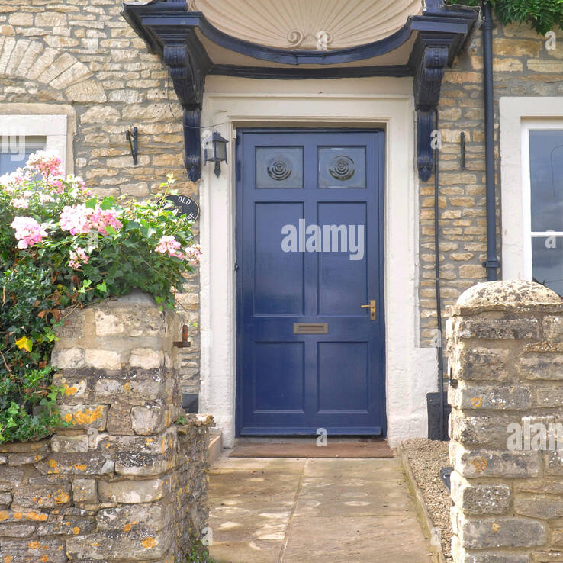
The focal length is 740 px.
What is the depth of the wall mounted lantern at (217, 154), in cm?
589.1
